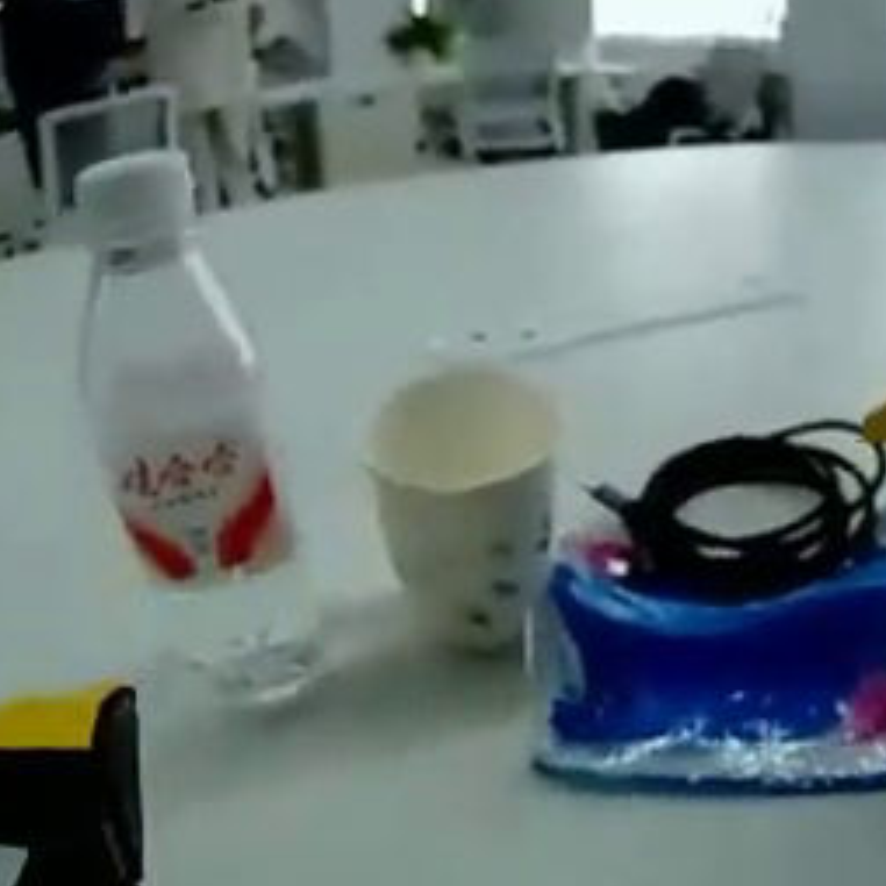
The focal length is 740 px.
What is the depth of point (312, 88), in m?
2.727
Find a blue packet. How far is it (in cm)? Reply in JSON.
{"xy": [734, 674], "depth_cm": 22.1}
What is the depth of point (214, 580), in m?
0.193
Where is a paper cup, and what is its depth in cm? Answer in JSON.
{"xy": [465, 507], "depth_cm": 20.8}
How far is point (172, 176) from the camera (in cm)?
16.2
